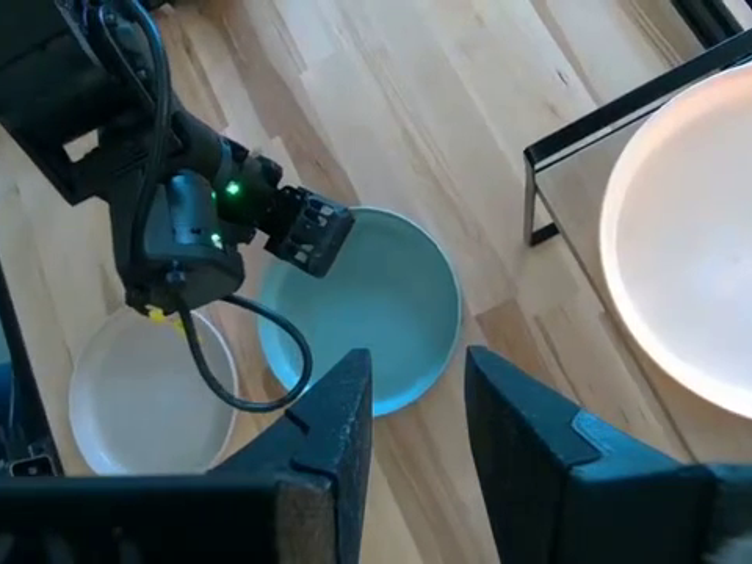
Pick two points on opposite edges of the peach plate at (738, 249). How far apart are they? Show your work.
Actual span ~ 17.7 cm
Opposite edges: (730, 69), (730, 411)
Span in pixels = 411 - 69 = 342 px
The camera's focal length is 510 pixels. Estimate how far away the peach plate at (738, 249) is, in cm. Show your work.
Depth = focal length * actual span / span in pixels = 510 * 17.7 / 342 = 26.4 cm
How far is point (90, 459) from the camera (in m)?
0.501
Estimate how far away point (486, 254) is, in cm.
44.9
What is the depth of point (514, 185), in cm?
45.1
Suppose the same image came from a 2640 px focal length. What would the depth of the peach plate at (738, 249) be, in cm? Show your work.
Depth = focal length * actual span / span in pixels = 2640 * 17.7 / 342 = 136.6 cm
